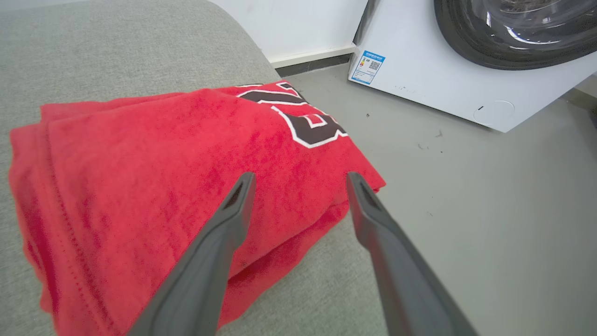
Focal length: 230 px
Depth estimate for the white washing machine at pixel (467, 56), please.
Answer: 64.8 cm
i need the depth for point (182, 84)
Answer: 20.4 cm
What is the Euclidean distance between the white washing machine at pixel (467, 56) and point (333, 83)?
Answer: 41.0 cm
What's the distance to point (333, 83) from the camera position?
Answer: 83.7 cm
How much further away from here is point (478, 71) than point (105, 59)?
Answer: 50.2 cm
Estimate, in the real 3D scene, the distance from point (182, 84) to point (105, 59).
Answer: 7.4 cm
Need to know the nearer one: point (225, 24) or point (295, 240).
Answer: Point (295, 240)
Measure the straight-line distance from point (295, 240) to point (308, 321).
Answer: 4.9 cm
